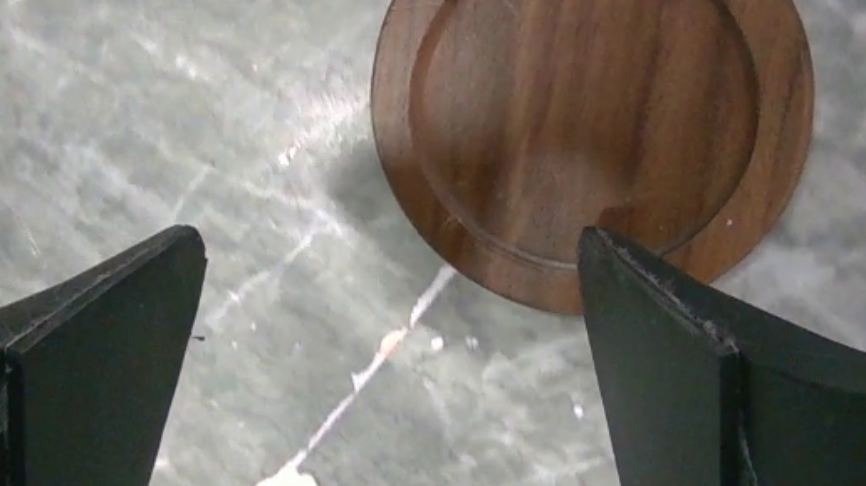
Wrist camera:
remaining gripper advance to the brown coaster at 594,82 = 1 inch.
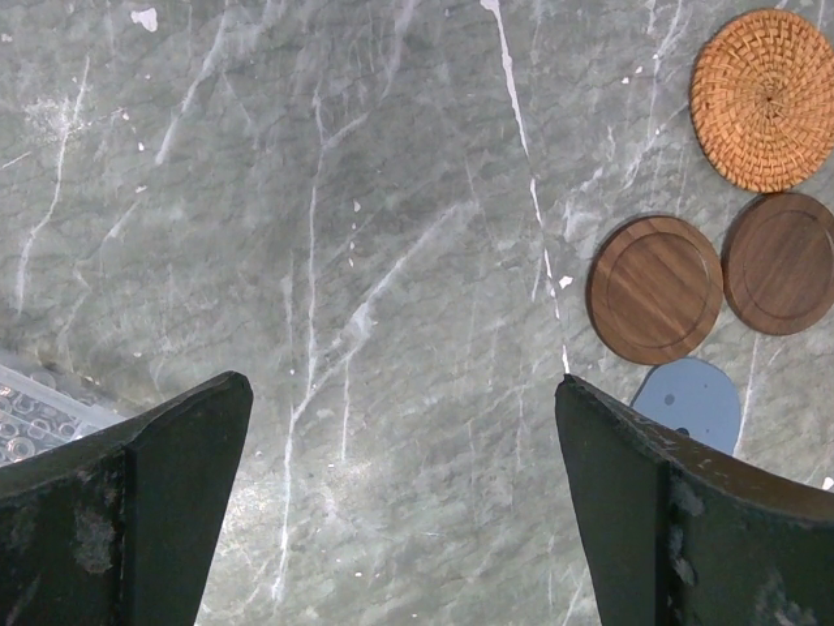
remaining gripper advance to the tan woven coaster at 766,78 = 10 inches.
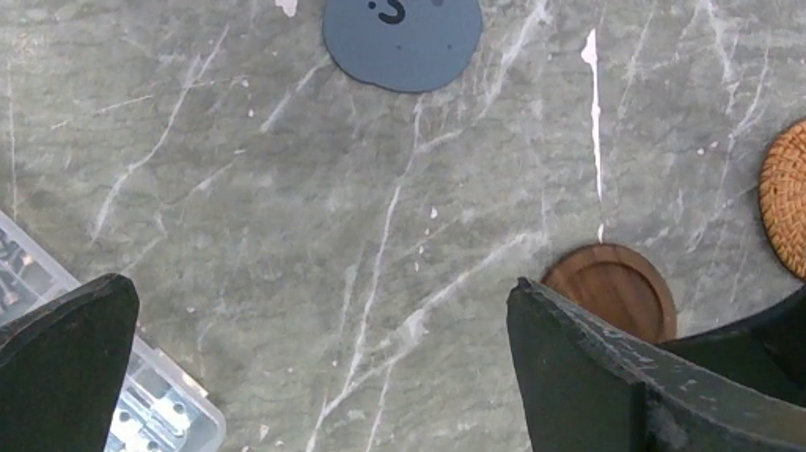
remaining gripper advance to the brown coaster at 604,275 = 5 inches.
